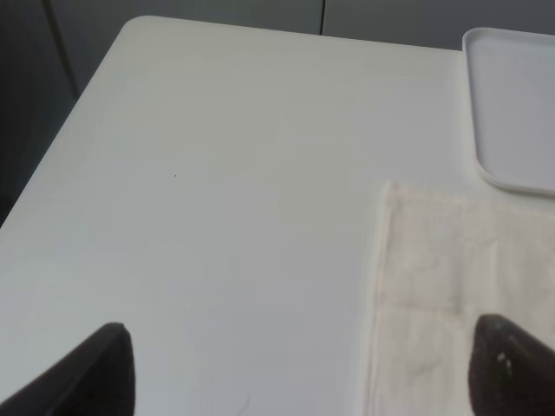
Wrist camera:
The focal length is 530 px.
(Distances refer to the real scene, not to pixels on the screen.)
The Euclidean distance from the point at x=30, y=121 to the point at x=212, y=278 measures 59.2 centimeters.
The direct distance between the point at x=396, y=260 and the point at x=442, y=170 works out to 12.6 centimeters.
Between the point at x=212, y=278 and the point at x=525, y=198, the one that comes first in depth is the point at x=212, y=278.
The distance separating the point at x=525, y=198 and the point at x=79, y=267 is roughly 40.4 centimeters.
The depth of the point at x=151, y=388 is 36.2 centimeters.
